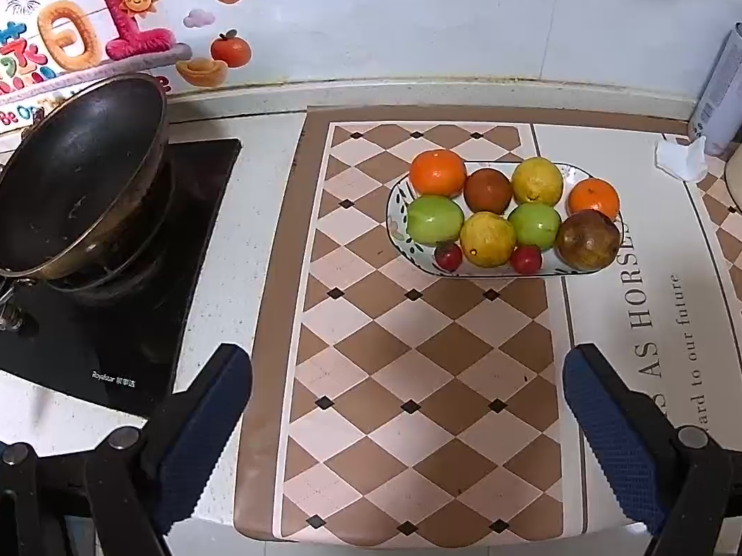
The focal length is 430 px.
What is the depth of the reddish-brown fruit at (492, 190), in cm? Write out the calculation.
Real size ≈ 5.7 cm
Edges: (464, 188), (513, 193)
Size in the image = √((513 − 464)² + (193 − 188)²) = 49 px
Depth = focal length × real size / size in the image = 430 × 5.7 / 49 = 50.0 cm
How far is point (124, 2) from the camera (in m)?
0.46
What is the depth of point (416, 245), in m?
0.48
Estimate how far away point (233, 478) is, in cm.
34.7
